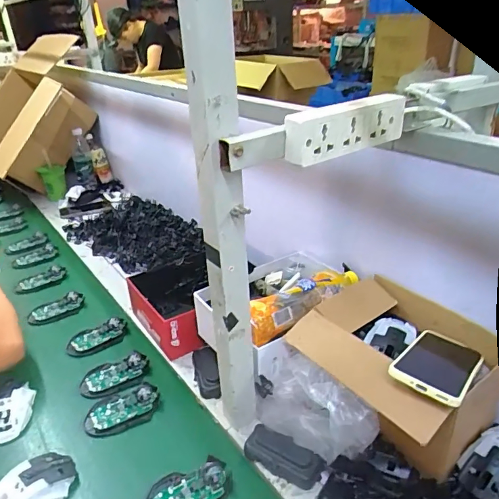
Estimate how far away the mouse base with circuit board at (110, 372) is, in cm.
75.0
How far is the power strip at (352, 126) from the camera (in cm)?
48.4
